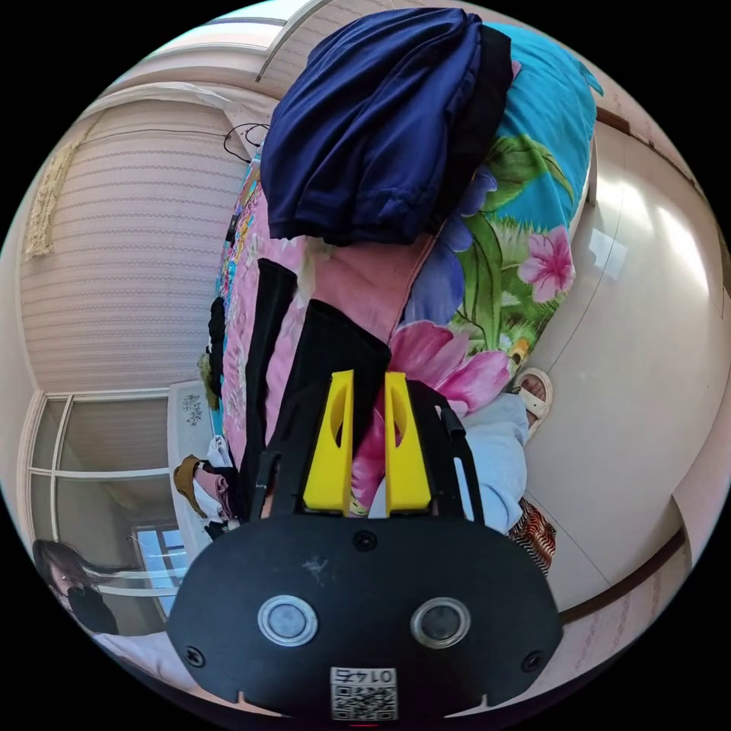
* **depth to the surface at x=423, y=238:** 0.150 m
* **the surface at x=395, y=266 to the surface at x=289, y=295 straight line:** 0.225 m
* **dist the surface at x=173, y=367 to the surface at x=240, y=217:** 1.895 m
